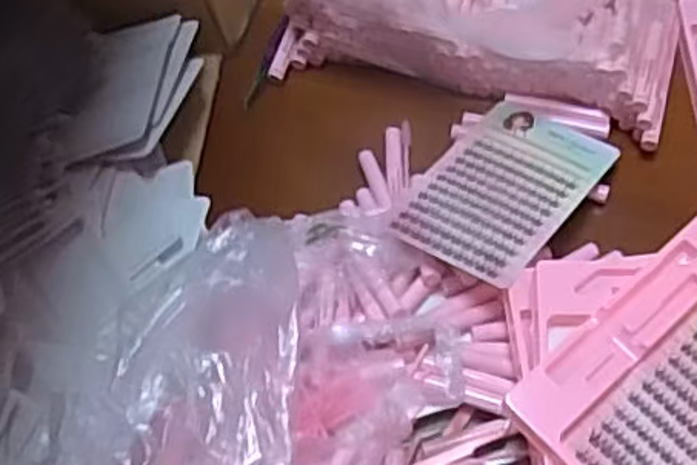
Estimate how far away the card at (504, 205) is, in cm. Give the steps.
Opposite edges: (559, 121), (438, 261)
Physical span ≈ 13.6 cm
Apparent span = √((559 − 438)² + (261 − 121)²) = 185 px
Focal length ≈ 890 px
Distance from the camera = focal length × physical span ÷ apparent span = 890 × 13.6 ÷ 185 = 65.4 cm
